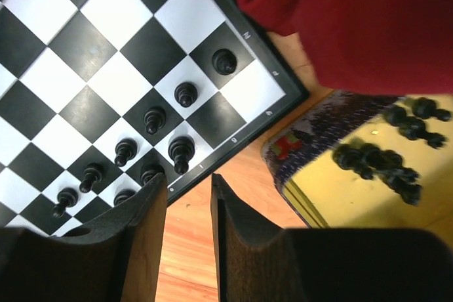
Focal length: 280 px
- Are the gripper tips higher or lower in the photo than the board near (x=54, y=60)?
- Lower
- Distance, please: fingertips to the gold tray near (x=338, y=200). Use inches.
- Roughly 7 inches
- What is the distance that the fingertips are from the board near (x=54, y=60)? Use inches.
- Roughly 5 inches
